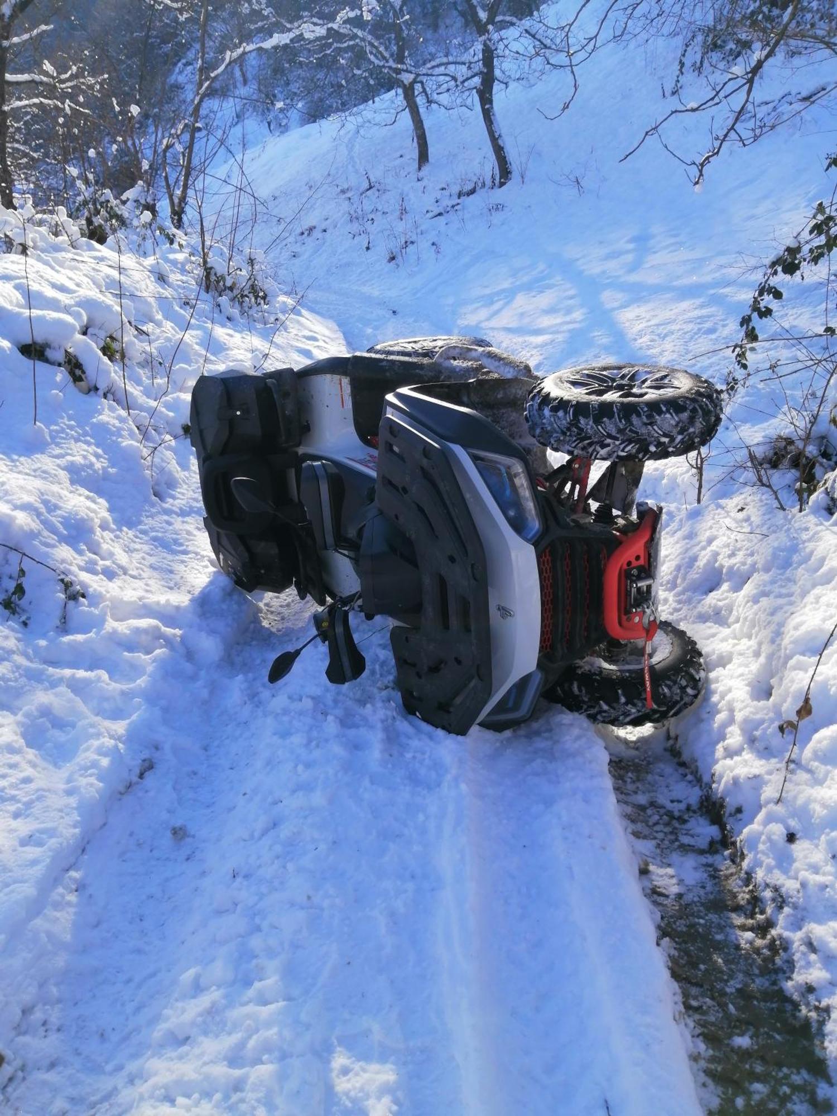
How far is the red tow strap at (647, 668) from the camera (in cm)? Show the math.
Opposite edges: (647, 635), (648, 710)
Physical size ≈ 26.6 cm
Apparent size = √((648 - 647)² + (710 - 635)²) = 75 px
Focal length ≈ 800 px
Distance from the camera = focal length × physical size / apparent size = 800 × 26.6 / 75 = 283.7 cm
